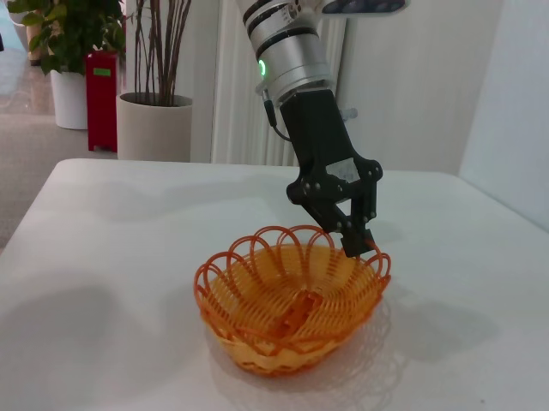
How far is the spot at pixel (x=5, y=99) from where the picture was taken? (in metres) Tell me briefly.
The spot at pixel (x=5, y=99) sits 4.136 m from the camera.
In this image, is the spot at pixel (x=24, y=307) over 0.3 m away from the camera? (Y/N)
Y.
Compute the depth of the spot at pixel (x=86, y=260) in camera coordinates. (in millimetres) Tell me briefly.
The spot at pixel (x=86, y=260) sits 456 mm from the camera.
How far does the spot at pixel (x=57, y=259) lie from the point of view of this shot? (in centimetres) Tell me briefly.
The spot at pixel (x=57, y=259) appears at a camera distance of 45.5 cm.
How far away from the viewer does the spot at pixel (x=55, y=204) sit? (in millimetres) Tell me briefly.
The spot at pixel (x=55, y=204) is at a depth of 567 mm.
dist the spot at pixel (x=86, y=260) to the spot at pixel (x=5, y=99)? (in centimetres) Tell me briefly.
Straight-line distance, the spot at pixel (x=86, y=260) to the spot at pixel (x=5, y=99): 427.9 cm.
